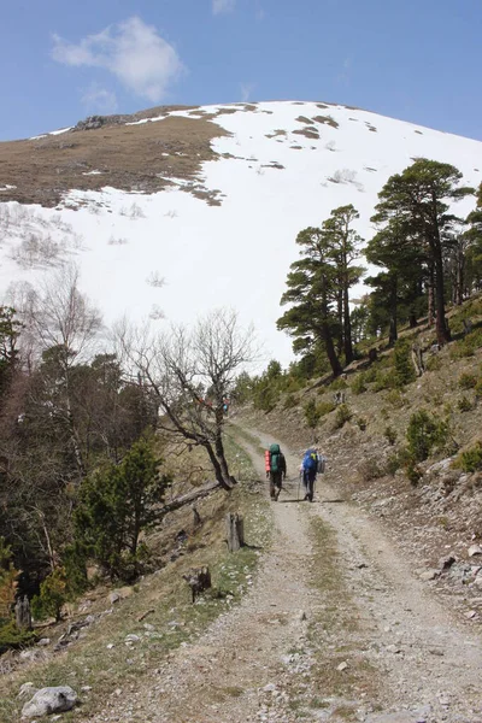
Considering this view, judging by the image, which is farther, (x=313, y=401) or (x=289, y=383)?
(x=289, y=383)

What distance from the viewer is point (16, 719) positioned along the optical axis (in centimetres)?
482

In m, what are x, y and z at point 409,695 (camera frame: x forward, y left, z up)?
(4.77, -1.55, -3.08)

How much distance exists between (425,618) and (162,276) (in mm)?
54325

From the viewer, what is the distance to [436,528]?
10.2m

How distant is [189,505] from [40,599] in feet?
22.4

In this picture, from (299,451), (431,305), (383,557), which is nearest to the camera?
(383,557)

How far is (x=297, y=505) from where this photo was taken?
14672mm

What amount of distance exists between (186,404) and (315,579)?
8839 millimetres

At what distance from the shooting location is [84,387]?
26.3m

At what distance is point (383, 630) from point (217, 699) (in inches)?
97.7

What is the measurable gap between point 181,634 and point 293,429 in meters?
19.6

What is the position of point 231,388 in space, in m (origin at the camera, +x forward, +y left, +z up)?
(18.52, 0.32, -0.97)

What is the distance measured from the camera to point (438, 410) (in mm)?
16250

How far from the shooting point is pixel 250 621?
7164mm

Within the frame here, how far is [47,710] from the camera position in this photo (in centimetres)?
484

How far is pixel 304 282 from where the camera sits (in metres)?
28.4

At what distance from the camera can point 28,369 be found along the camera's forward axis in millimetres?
28500

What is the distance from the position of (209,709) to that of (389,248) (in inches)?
1007

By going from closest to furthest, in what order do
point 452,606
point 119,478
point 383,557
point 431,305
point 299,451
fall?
point 452,606 → point 383,557 → point 119,478 → point 299,451 → point 431,305

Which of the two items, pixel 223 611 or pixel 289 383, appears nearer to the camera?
pixel 223 611

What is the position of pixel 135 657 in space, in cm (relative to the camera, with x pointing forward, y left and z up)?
(617, 126, -352)

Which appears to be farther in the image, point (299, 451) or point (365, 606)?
point (299, 451)
